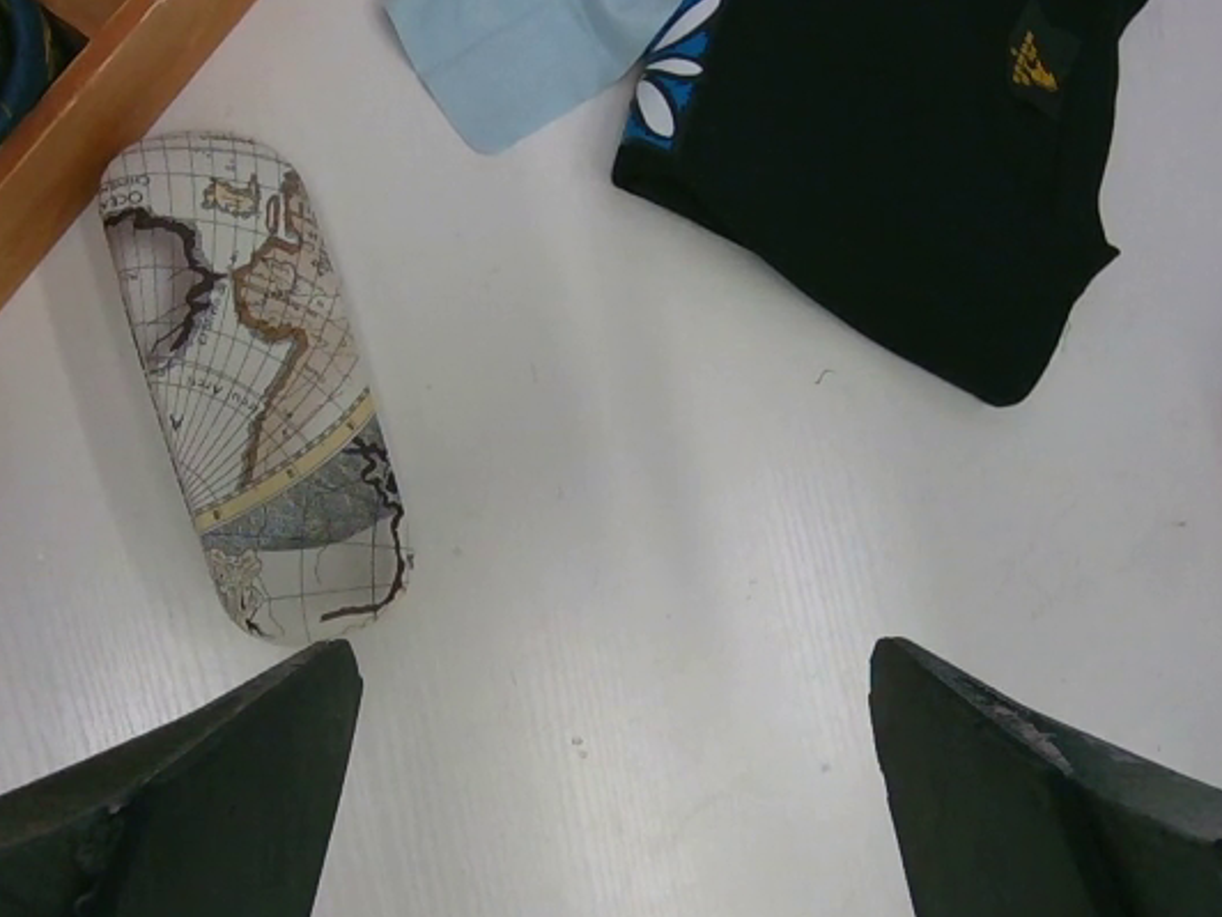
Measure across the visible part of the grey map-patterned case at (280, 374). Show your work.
Physical size ~ 5.9 cm
Edge pixels: (159, 413), (356, 351)
Size in pixels = sqrt((356 - 159)**2 + (413 - 351)**2) = 207 px
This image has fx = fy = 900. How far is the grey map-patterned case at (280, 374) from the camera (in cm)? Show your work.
Depth = focal length * physical size / size in pixels = 900 * 5.9 / 207 = 25.7 cm
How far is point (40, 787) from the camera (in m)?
0.09
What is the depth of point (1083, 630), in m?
0.41
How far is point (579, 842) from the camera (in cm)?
32.2
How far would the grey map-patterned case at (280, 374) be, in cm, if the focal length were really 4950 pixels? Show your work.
Depth = focal length * physical size / size in pixels = 4950 * 5.9 / 207 = 141.1 cm
